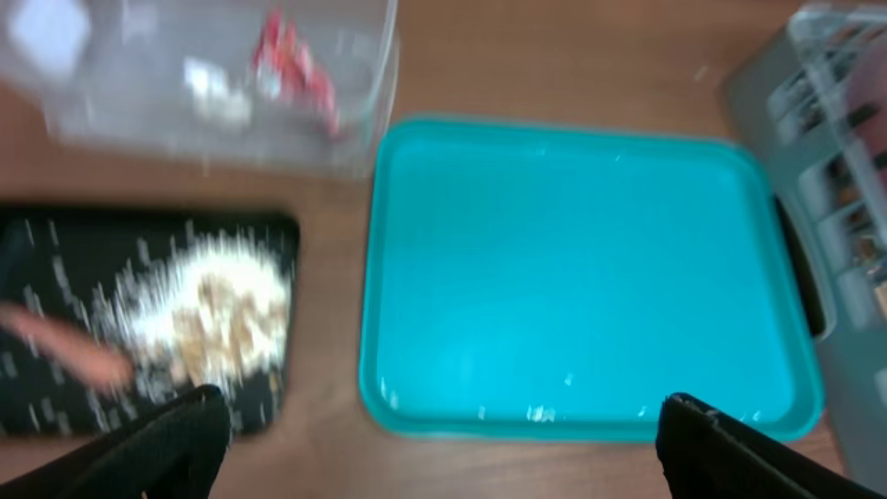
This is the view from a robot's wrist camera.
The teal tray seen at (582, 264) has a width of 16.5 inches.
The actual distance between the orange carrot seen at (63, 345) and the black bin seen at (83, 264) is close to 2.8 inches.
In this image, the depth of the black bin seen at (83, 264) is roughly 15.2 inches.
